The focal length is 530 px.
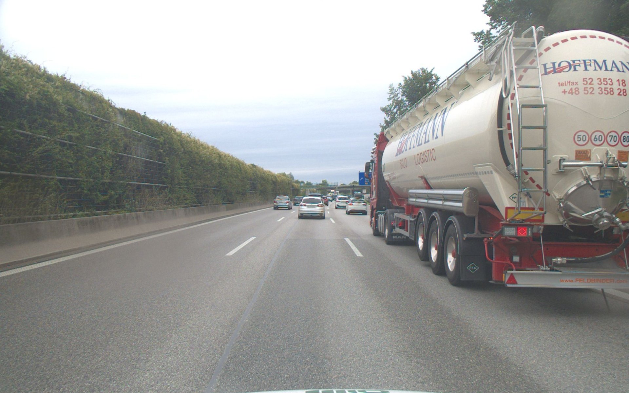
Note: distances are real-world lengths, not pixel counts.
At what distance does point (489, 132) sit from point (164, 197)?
17.7 m

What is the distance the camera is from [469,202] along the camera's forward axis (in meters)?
8.69

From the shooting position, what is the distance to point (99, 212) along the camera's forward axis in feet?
57.5

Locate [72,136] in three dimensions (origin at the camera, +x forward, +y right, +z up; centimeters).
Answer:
(1449, -676, 150)

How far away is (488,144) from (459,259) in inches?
94.2

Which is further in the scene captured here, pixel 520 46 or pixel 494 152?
pixel 494 152

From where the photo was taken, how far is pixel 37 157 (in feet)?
43.8

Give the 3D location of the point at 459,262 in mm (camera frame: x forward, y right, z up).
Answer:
(9182, 2435, -1138)

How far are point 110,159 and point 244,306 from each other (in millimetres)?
13086

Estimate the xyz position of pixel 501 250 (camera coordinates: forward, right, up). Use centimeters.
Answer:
(789, 271, -81)

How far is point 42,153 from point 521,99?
11909mm

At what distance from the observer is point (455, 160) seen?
9.47 meters

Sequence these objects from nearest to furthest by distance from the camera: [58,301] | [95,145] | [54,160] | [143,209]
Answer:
[58,301] < [54,160] < [95,145] < [143,209]

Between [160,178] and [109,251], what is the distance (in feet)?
37.8

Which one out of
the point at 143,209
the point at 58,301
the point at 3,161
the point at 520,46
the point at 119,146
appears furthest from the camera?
the point at 143,209

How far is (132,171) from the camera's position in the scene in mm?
20621

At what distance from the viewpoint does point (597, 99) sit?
201 inches

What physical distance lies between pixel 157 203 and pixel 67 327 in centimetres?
1762

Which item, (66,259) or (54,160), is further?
(54,160)

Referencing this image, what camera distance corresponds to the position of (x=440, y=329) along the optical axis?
244 inches

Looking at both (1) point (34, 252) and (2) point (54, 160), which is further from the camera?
(2) point (54, 160)

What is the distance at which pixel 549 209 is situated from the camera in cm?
651

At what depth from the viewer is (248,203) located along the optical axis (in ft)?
166
